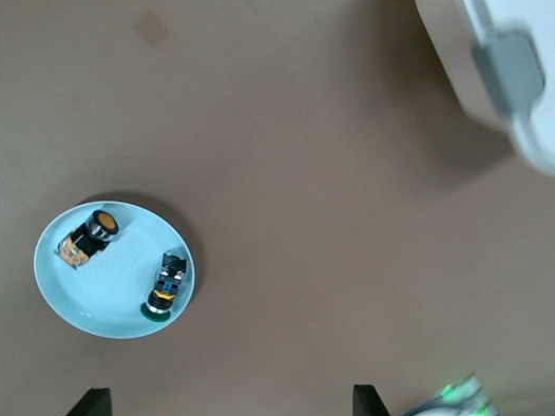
[request] The light blue plate @ (99, 297) — how wide is it in reality, in m?
[reply] ~0.184 m
